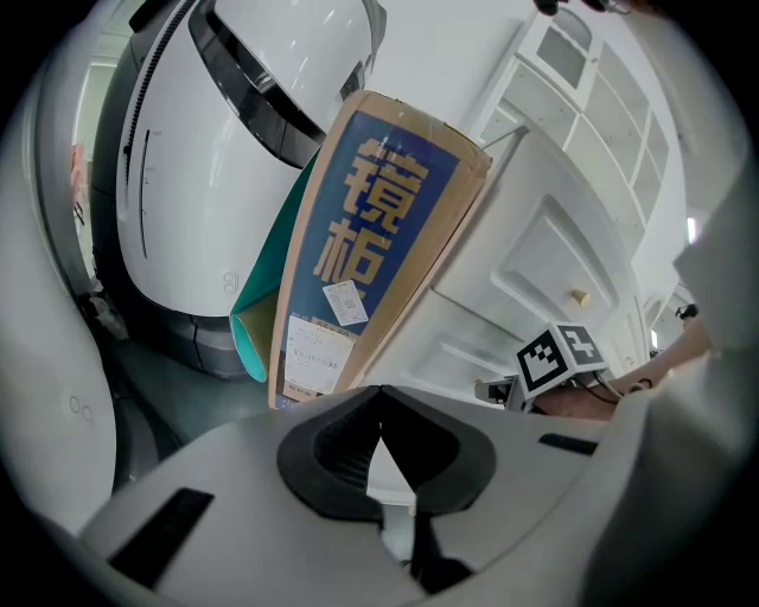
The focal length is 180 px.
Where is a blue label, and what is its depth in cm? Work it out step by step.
Position in the image: (374, 224)
Endpoints: (313, 206), (408, 251)
Apparent span = sqrt((408 - 313)**2 + (251 - 206)**2) = 105 px
Physical span ~ 10.6 cm
Depth = focal length * physical span / apparent span = 180 * 10.6 / 105 = 18.2 cm
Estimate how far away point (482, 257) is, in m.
0.185
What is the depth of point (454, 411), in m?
0.072
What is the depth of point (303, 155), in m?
0.280
